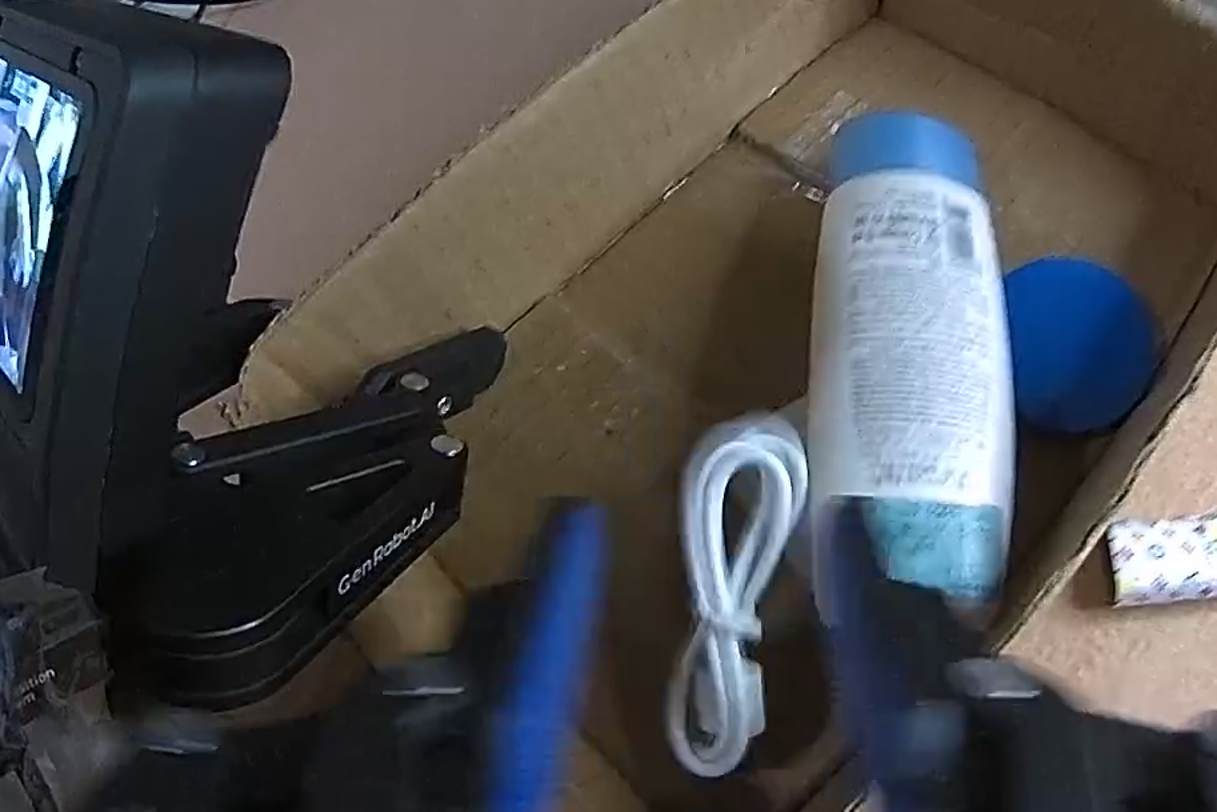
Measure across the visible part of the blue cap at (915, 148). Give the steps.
Physical span ≈ 4.0 cm
Edges: (833, 146), (975, 150)
Apparent span = √((975 − 833)² + (150 − 146)²) = 142 px
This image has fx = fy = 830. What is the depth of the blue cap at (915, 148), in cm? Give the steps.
Depth = focal length × physical span / apparent span = 830 × 4.0 / 142 = 23.4 cm
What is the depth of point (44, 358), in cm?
8.0
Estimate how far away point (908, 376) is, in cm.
17.0
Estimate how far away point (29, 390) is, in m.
0.08
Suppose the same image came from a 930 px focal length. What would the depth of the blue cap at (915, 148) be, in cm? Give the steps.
Depth = focal length × physical span / apparent span = 930 × 4.0 / 142 = 26.2 cm
